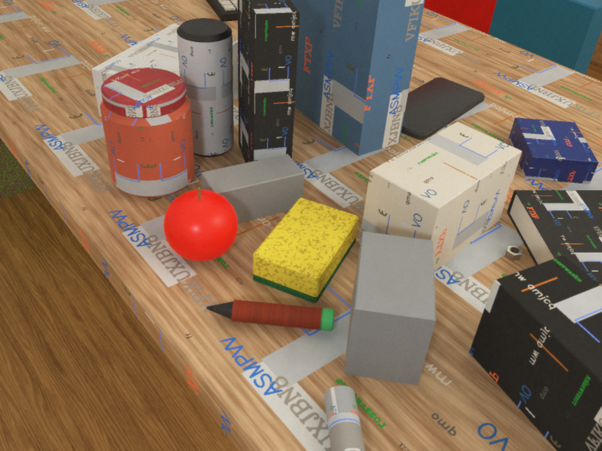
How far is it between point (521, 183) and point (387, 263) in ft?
0.939

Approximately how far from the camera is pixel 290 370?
1.458 feet

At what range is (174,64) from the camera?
0.696m

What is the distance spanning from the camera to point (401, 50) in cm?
62.3

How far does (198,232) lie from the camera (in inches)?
19.38

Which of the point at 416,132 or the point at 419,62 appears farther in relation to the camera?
the point at 419,62

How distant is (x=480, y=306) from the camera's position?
0.506m

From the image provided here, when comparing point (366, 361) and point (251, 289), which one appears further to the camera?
point (251, 289)

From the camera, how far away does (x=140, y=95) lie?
0.543m

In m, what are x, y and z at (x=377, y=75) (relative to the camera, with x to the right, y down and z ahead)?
(0.077, -0.152, 0.623)

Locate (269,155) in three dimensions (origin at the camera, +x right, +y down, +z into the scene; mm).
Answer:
(-31, -69, 603)

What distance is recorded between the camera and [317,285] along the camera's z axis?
48.5 cm

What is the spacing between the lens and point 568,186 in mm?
654

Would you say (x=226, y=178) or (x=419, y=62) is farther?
(x=419, y=62)

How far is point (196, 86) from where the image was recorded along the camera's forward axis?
60.3 cm

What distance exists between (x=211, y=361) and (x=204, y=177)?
0.182 m

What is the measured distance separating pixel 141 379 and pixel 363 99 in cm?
96.6

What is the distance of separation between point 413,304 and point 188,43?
0.334 metres

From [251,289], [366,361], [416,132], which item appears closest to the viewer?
[366,361]

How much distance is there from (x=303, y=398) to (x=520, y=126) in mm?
428

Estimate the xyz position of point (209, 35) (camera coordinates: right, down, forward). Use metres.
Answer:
(-0.086, -0.178, 0.576)

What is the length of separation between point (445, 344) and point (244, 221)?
0.215 meters

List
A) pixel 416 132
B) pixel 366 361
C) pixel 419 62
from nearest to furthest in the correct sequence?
pixel 366 361 → pixel 416 132 → pixel 419 62
